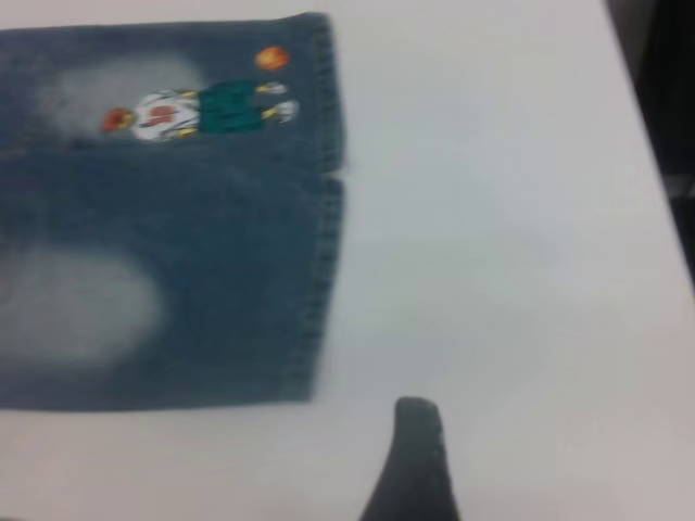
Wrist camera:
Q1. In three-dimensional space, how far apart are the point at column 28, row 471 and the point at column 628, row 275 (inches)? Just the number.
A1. 16.7

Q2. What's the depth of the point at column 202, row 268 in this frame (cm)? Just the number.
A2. 49.3

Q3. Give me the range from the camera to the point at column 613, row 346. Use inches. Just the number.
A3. 17.2

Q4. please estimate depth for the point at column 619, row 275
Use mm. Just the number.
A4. 460

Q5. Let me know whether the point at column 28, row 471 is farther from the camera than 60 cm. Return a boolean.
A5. False

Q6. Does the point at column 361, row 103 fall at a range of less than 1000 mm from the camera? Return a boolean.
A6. True

